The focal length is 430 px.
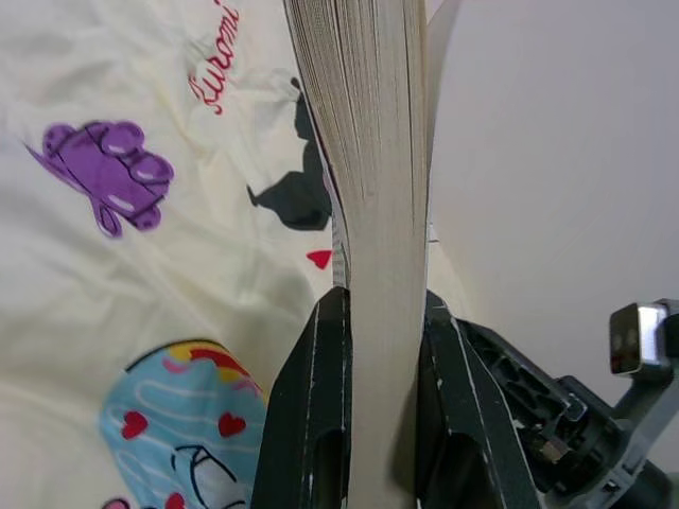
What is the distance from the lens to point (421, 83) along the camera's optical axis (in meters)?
0.077

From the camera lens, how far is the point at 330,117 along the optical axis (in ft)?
0.260

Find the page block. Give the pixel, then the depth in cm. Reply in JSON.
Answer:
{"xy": [370, 158], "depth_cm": 7.8}

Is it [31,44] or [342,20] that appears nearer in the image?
[342,20]

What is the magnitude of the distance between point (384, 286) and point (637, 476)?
21.9 centimetres

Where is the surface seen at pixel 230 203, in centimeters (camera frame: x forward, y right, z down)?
(32.1, -8.4, -3.8)

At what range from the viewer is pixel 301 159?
43.7 centimetres

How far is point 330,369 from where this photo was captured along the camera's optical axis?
0.238 ft

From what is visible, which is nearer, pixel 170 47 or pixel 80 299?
pixel 80 299

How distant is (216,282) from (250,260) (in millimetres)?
39

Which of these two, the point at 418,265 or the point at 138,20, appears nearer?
the point at 418,265

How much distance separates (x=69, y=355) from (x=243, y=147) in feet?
0.819

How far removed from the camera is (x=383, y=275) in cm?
7.6

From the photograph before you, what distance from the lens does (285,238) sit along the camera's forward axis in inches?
13.89

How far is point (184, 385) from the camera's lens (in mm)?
207

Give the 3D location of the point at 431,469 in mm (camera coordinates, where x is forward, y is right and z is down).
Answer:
(67, 14, 34)

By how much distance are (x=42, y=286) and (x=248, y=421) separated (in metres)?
0.115

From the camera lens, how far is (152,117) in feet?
1.001
